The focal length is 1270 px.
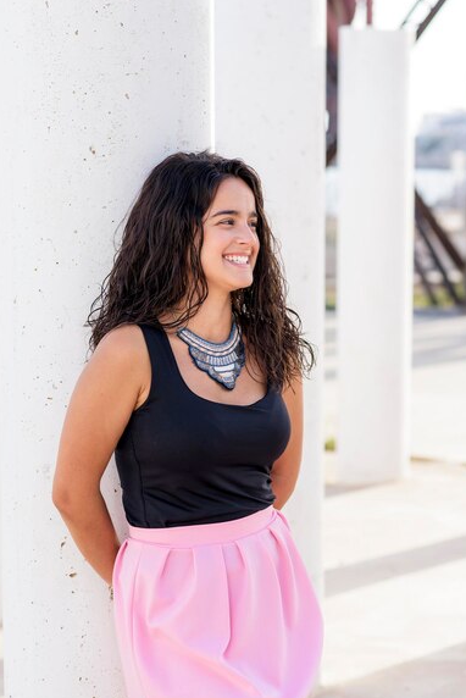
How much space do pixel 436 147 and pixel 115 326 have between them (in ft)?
234

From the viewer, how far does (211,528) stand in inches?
110

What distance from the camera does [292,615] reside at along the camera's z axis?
2.91 metres

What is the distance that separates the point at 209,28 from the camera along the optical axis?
3.12 meters

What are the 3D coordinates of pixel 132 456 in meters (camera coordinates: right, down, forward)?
(-0.22, 0.23, 2.76)

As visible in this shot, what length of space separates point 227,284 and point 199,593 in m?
0.68

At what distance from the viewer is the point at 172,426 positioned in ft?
8.86

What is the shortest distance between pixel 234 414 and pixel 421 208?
19803mm

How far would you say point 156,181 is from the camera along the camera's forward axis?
9.32 feet

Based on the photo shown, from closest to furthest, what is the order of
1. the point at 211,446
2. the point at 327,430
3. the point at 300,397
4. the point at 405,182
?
the point at 211,446 → the point at 300,397 → the point at 405,182 → the point at 327,430

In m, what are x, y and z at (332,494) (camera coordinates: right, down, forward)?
(0.65, 0.96, 8.36)

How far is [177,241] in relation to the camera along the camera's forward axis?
2802 mm

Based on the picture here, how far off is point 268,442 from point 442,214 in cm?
4838

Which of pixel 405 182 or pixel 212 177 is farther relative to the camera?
pixel 405 182

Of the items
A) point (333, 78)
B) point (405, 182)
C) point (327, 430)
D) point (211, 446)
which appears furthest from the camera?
point (333, 78)

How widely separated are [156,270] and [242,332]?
0.34m

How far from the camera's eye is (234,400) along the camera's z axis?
285cm

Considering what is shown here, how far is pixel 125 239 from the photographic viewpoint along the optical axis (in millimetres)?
2846

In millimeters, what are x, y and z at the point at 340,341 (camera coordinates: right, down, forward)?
(749, -55, 8823)

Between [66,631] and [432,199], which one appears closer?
[66,631]

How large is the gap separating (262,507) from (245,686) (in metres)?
0.41

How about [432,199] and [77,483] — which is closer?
[77,483]

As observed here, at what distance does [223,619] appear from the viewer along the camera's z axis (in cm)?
275
